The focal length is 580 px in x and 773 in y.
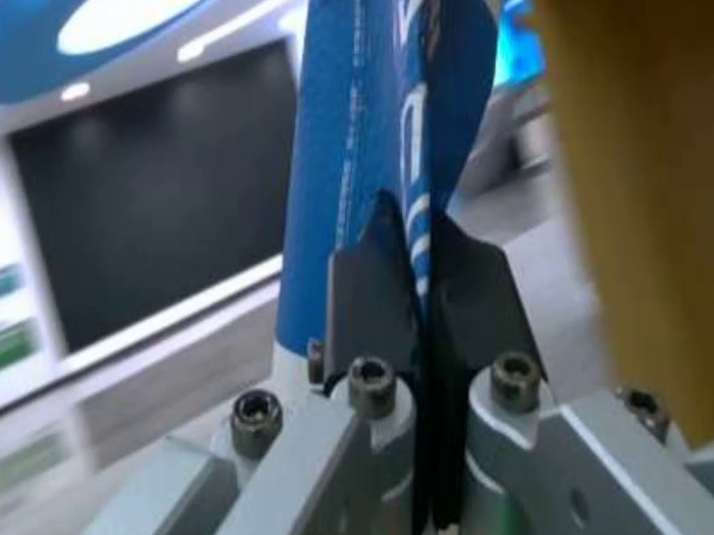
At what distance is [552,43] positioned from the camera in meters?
0.554

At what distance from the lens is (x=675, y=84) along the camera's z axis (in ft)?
1.993

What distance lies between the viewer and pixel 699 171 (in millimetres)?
617

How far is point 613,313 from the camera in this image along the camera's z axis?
22.56 inches

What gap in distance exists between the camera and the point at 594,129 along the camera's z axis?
22.30 inches

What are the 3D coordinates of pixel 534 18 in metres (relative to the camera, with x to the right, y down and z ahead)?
(0.172, -0.182, 0.557)

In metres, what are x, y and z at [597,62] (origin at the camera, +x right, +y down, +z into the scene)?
(0.239, -0.153, 0.570)

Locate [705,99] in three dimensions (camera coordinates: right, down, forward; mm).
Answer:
(378, -137, 623)

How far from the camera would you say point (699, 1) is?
624 mm

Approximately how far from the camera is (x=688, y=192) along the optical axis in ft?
2.001

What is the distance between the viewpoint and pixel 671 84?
605mm

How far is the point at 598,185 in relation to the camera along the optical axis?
56.8 centimetres
